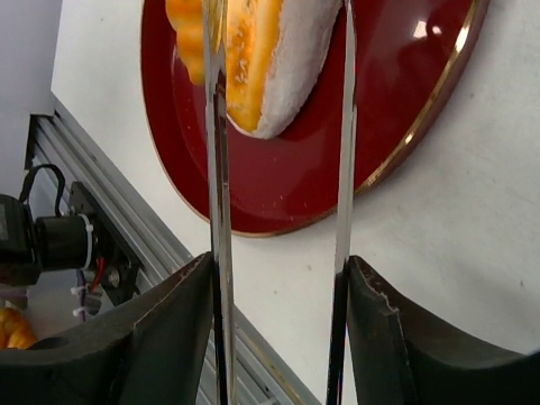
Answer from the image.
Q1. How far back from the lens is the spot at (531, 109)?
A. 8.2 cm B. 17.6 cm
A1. B

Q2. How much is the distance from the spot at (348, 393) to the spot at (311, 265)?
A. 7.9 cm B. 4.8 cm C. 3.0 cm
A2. A

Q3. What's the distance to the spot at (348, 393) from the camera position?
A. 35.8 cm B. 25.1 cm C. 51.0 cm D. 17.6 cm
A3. B

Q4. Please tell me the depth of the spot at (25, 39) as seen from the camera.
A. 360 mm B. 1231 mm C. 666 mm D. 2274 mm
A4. C

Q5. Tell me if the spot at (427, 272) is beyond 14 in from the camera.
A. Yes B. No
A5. B

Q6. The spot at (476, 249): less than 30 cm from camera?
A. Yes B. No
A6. A

